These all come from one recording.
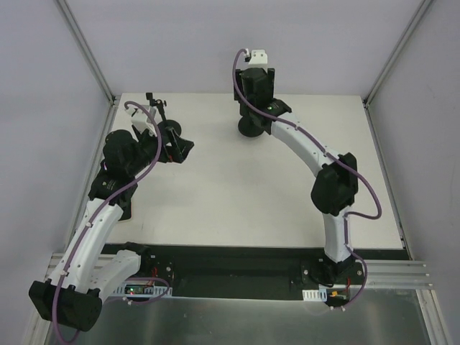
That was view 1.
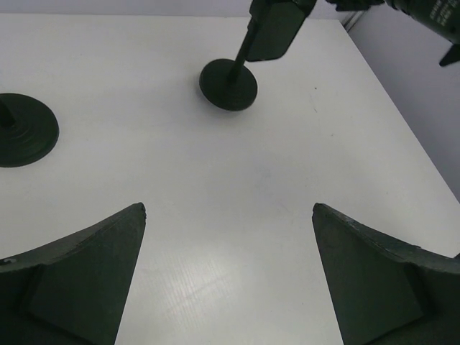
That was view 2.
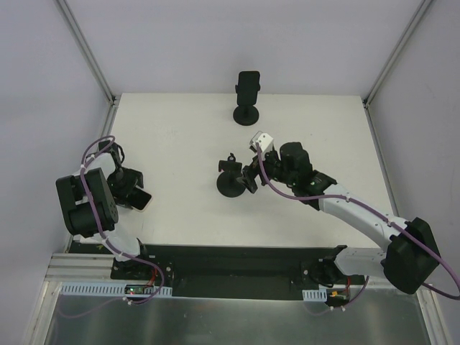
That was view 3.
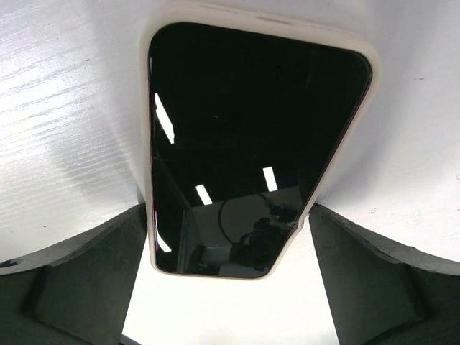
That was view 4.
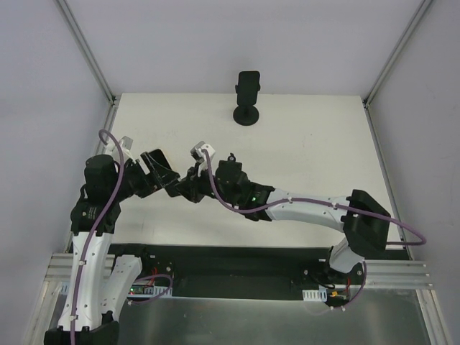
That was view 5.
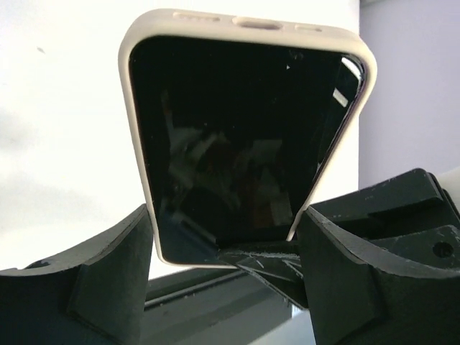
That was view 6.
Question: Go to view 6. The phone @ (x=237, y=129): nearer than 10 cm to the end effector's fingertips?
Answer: Yes.

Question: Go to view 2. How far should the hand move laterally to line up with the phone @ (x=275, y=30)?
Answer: The side-to-side move that centers the gripper on the phone @ (x=275, y=30) is 5.5 cm to the right.

